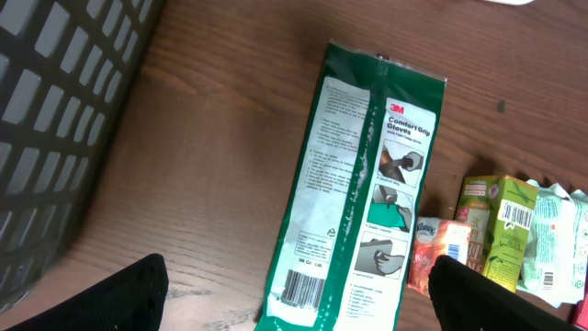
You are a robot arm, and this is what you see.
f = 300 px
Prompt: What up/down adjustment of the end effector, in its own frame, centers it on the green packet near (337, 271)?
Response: 14.3 cm down.

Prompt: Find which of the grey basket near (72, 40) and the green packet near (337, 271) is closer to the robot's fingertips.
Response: The grey basket.

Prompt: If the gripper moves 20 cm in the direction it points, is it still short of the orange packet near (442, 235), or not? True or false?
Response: False.

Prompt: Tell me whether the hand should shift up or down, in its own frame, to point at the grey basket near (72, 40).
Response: Up.

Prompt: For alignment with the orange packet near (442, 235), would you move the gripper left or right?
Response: Right.

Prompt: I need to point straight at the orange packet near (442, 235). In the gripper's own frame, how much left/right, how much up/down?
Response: 13.4 cm right / 10.5 cm down.

